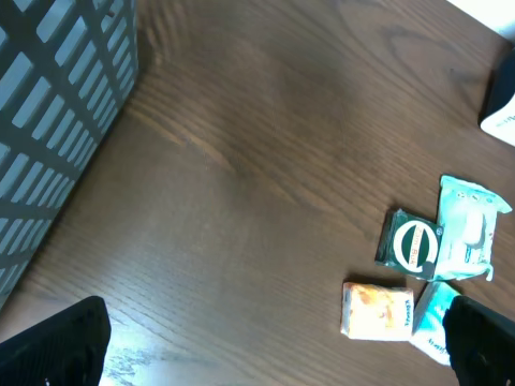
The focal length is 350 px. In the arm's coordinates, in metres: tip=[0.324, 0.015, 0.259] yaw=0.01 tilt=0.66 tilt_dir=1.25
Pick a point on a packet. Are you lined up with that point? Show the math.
Packet: pixel (470, 205)
Where the gripper would land, going straight down: (207, 269)
Offset right in the image ≈ 0.300 m
Offset up in the image ≈ 0.075 m
Image right, in the arm's axes = (cos(yaw), sin(yaw)) = (cos(0.01), sin(0.01)) = (1.000, 0.010)
Image up, in the arm's axes = (-sin(yaw), cos(yaw)) = (-0.010, 1.000)
Move = offset right · image right + offset up · image up = 0.300 · (1.000, 0.010) + 0.075 · (-0.010, 1.000) = (0.299, 0.078) m
Goal = tip + move = (0.324, 0.015) + (0.299, 0.078) = (0.623, 0.093) m
Length of the move = √(0.299² + 0.078²) = 0.309 m
Lined up (within 0.02 m)? 0.309 ≥ 0.02, so no
